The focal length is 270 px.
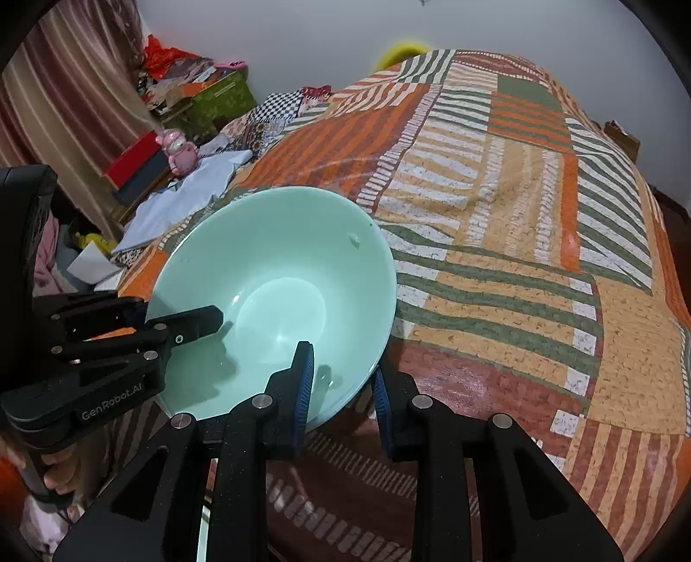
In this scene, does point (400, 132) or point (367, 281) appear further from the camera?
point (400, 132)

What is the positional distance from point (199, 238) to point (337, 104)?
0.390 meters

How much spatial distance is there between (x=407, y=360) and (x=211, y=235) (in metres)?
0.146

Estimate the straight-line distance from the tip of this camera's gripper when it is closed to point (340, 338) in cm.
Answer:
1.8

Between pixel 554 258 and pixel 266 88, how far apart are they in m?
1.782

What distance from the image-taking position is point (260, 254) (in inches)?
7.03

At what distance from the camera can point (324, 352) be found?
14.8 cm

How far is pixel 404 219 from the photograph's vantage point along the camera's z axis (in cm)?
21.8

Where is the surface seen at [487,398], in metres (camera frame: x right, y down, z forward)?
(0.074, 0.055, 0.109)

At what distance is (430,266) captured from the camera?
0.178 m

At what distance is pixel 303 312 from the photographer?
0.167 metres

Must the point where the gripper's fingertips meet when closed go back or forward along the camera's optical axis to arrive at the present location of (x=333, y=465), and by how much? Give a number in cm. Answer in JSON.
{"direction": "back", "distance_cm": 2.1}

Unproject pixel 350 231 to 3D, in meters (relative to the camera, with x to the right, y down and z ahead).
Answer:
(0.007, -0.030, 0.145)

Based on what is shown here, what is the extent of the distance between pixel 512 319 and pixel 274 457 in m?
0.141

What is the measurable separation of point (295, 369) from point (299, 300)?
0.079m

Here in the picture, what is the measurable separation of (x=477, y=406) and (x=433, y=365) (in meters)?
0.032

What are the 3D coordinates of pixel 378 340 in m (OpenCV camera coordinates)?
(0.016, 0.020, 0.101)

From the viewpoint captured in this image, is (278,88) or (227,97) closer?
(227,97)

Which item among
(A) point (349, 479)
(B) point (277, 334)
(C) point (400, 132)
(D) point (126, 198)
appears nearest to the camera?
(A) point (349, 479)

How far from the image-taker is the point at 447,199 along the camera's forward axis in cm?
21.7

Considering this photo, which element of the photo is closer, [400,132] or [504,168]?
[504,168]

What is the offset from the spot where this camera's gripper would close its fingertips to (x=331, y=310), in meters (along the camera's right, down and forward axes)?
(-0.005, -0.023, 0.030)

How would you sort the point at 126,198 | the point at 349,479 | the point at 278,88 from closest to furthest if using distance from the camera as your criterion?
1. the point at 349,479
2. the point at 126,198
3. the point at 278,88

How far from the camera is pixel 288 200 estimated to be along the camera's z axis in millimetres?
161

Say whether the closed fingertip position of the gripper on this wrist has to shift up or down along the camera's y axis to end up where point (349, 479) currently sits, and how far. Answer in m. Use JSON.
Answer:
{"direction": "down", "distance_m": 0.054}

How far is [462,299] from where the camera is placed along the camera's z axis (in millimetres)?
152

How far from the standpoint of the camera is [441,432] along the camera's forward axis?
6.2 cm
